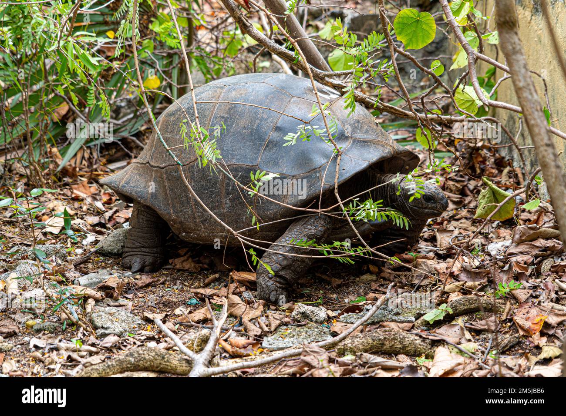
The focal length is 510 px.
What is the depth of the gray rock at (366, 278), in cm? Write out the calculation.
Edges: (356, 280), (376, 275)
True size ≈ 17.4 cm
Apparent size = √((376 − 356)² + (280 − 275)²) = 21 px
Distance from the camera = focal length × true size / apparent size = 510 × 17.4 / 21 = 422.6 cm
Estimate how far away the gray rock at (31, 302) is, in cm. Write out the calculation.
Edges: (11, 302), (45, 302)
True size ≈ 23.5 cm
Apparent size = 45 − 11 = 34 px
Distance from the camera = focal length × true size / apparent size = 510 × 23.5 / 34 = 352.5 cm
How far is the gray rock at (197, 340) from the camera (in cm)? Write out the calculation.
Edges: (209, 329), (190, 349)
True size ≈ 17.6 cm
Apparent size = √((209 − 190)² + (349 − 329)²) = 28 px
Distance from the camera = focal length × true size / apparent size = 510 × 17.6 / 28 = 320.6 cm
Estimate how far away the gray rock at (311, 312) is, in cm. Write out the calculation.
Edges: (291, 312), (328, 316)
True size ≈ 25.5 cm
Apparent size = √((328 − 291)² + (316 − 312)²) = 37 px
Distance from the camera = focal length × true size / apparent size = 510 × 25.5 / 37 = 351.5 cm
